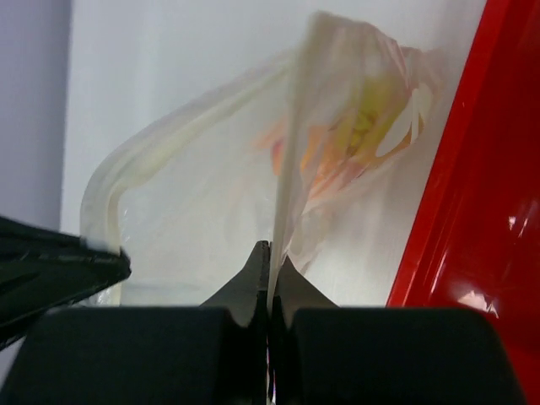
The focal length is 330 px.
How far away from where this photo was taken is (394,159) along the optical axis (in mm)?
307

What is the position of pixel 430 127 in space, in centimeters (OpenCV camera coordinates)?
(13.9, -6.9, 29.0)

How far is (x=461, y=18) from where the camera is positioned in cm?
27.3

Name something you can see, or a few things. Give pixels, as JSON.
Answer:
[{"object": "whitish zipper", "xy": [173, 143]}]

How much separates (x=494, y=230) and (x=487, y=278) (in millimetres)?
40

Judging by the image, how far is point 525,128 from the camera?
0.251m

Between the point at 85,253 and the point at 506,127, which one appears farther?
the point at 506,127

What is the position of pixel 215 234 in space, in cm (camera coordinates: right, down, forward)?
(-7.5, 3.6, 42.7)

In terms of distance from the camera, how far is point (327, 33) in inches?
12.98

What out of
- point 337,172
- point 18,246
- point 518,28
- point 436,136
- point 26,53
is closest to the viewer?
point 18,246

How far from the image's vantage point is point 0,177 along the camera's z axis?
624 millimetres

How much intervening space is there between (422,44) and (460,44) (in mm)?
30

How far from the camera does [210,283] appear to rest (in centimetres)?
43.3

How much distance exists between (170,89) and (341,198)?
304mm

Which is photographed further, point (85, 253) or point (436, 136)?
point (436, 136)

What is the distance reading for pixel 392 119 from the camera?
305mm

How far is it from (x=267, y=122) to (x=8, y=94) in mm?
545

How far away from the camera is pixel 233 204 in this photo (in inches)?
16.43
